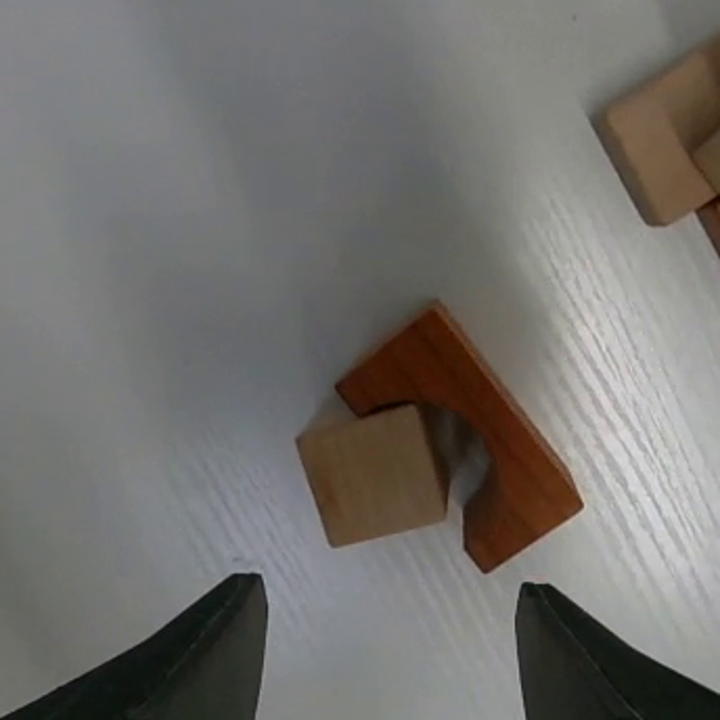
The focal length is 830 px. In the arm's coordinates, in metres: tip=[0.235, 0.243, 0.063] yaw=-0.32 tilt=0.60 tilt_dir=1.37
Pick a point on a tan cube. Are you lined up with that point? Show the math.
Tan cube: at (375, 471)
Where the gripper would land if it went straight down: (402, 520)
Gap right in the image: about -0.006 m
Gap up in the image: about 0.013 m
Image right, in the arm's axes = (cos(yaw), sin(yaw)) = (cos(-0.32), sin(-0.32)) = (0.949, -0.315)
Image up, in the arm's axes = (-sin(yaw), cos(yaw)) = (0.315, 0.949)
Move = gap right * image right + gap up * image up = -0.006 * (0.949, -0.315) + 0.013 * (0.315, 0.949) = (-0.002, 0.014) m
New position = tip + move = (0.235, 0.243) + (-0.002, 0.014) = (0.233, 0.257) m
Length of the move = sqrt((-0.002)^2 + 0.014^2) = 0.014 m
Lined up (within 0.02 m)? 0.014 < 0.02, so yes
